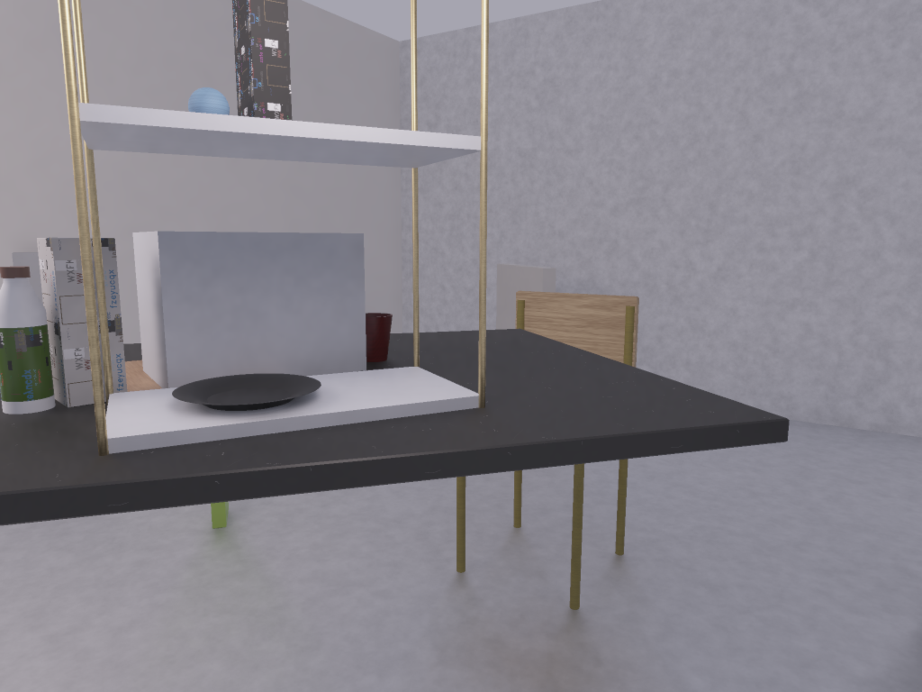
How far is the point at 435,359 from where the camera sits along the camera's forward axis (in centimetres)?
116.1

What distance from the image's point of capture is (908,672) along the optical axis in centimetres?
155.2

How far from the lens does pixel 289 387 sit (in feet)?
2.721

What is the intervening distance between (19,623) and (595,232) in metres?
3.573

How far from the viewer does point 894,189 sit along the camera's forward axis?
335.5 centimetres

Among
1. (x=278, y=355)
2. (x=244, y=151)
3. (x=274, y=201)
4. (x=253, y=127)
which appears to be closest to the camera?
(x=253, y=127)

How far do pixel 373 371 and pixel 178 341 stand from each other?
0.891 ft

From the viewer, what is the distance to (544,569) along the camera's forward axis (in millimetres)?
2039

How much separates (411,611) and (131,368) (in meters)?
1.097

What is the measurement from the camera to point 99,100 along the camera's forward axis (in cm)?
306.7

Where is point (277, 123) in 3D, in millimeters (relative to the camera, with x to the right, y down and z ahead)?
(-188, -228, 666)

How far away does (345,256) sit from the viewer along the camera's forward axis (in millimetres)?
1009

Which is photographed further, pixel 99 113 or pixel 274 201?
pixel 274 201

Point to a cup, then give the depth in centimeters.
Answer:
(377, 336), 111.6 centimeters

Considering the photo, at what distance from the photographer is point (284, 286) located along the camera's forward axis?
0.960 metres

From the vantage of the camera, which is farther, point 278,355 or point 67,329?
point 278,355

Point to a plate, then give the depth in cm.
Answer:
(247, 391), 82.0 cm

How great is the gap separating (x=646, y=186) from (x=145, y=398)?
3.732 meters

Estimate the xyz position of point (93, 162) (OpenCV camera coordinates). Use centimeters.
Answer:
(-44.2, -22.0, 77.9)
